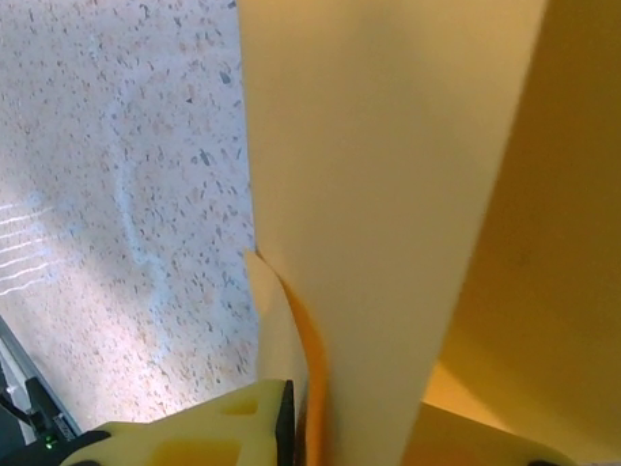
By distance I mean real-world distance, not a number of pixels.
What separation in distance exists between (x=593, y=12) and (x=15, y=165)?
0.338 m

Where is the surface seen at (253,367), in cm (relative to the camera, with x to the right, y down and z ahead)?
(-1.7, 4.1, 16.3)

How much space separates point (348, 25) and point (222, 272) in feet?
0.297

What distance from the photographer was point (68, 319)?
333mm

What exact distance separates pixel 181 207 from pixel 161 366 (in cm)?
9.1

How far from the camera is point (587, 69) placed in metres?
0.067

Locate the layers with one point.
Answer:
[411,147]

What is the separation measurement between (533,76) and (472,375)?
5.3 centimetres

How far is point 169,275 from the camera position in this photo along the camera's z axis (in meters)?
0.191

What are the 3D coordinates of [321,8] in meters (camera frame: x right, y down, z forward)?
(0.002, -0.040, 0.094)

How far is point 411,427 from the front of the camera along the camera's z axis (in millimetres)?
70

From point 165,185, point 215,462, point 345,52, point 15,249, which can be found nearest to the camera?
point 215,462

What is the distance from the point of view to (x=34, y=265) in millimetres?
363

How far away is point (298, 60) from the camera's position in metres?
0.103

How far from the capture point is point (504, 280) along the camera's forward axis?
8.6 centimetres

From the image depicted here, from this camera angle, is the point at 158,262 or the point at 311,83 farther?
the point at 158,262

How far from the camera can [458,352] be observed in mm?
97

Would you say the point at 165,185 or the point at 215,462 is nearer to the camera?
the point at 215,462
